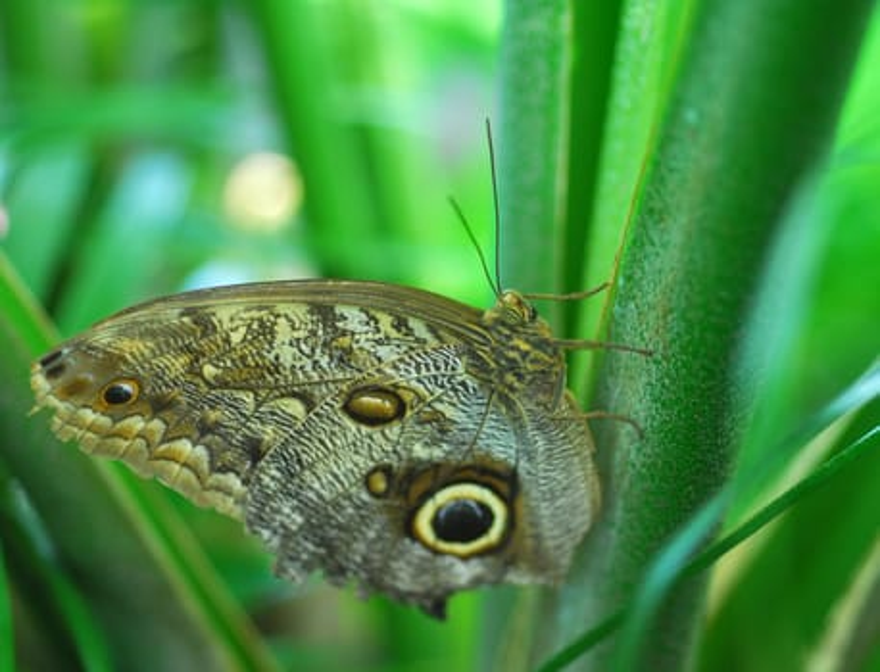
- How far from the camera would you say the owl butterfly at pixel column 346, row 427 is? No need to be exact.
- 22 centimeters
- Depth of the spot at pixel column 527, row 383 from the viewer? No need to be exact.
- 22 centimeters
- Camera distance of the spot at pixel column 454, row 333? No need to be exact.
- 22 centimeters
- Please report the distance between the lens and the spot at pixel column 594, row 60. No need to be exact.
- 20 centimeters
